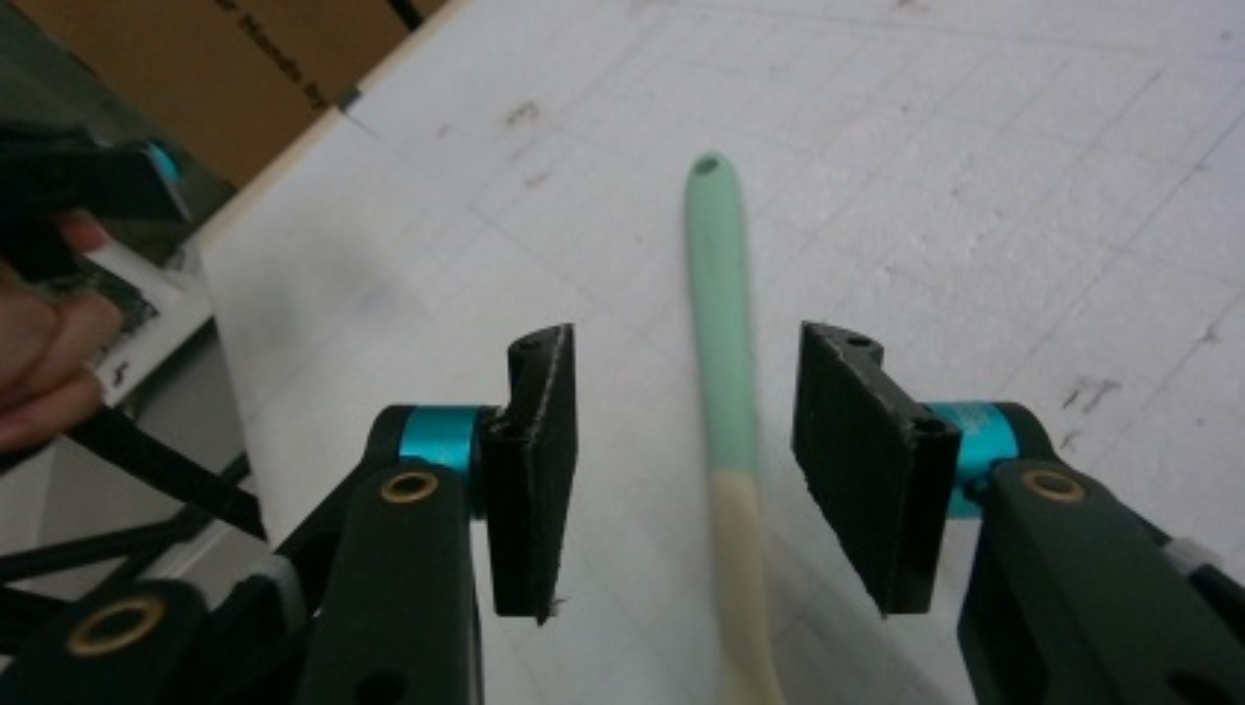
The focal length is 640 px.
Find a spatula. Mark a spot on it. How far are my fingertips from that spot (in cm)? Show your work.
Where the fingertips would meet: at (673, 388), depth ~ 11.2 cm
Spatula: at (720, 365), depth ~ 15.2 cm
Ahead = object depth - fingertip depth = 15.2 - 11.2 = 4.0 cm
Right of the fingertips ~ 1.4 cm
Down from the fingertips ~ -0.3 cm
Straight-line distance = sqrt(ahead**2 + right**2 + down**2) = sqrt(4.0**2 + 1.4**2 + (-0.3)**2) = 4.2 cm
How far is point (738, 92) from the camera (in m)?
0.214
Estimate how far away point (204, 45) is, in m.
1.460
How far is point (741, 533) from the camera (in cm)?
12.8
